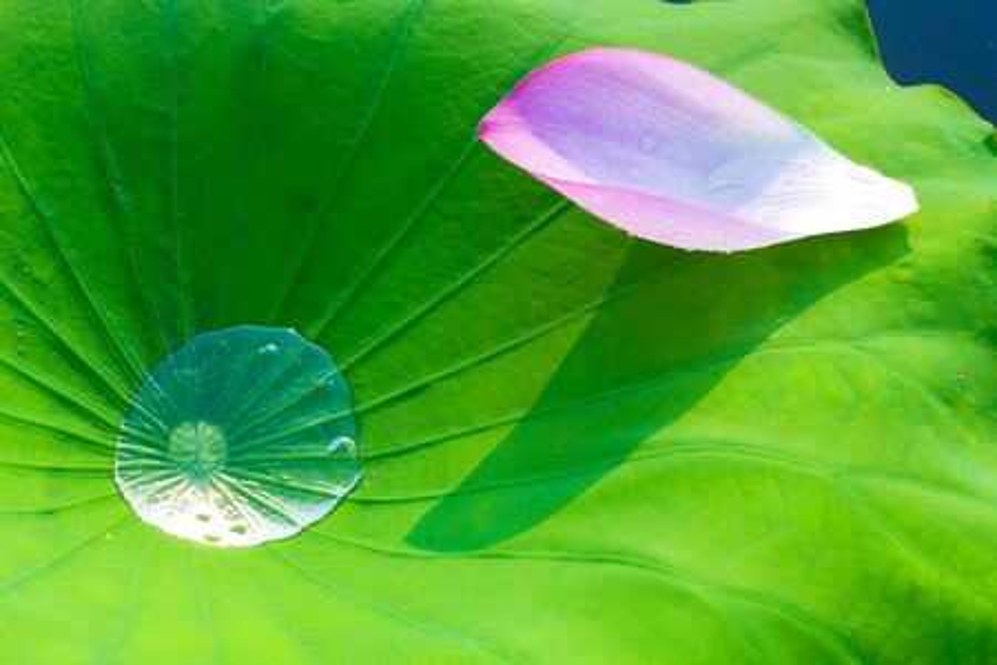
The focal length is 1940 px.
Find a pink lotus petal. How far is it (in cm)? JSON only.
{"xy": [683, 156], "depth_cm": 42.1}
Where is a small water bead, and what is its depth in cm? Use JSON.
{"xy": [240, 440], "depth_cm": 43.1}
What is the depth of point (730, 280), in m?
0.423
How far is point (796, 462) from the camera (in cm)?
40.1
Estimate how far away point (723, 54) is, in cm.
45.4
